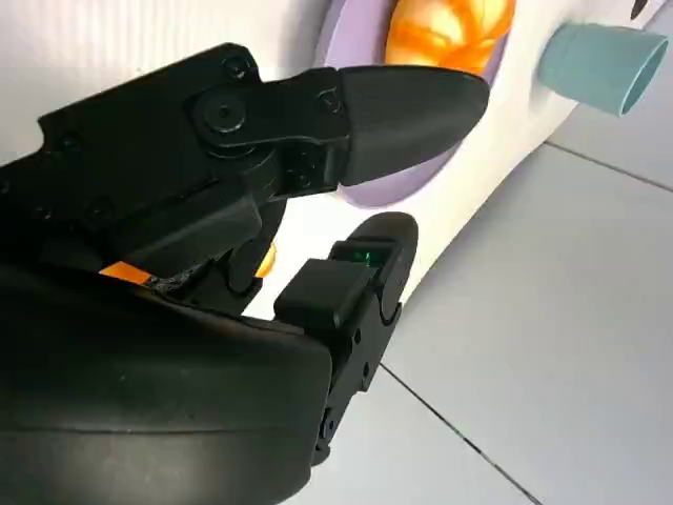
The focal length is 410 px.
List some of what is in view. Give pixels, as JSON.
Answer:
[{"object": "plated bread", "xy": [452, 27]}, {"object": "cup", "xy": [605, 63]}]

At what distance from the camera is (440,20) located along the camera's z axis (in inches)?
9.27
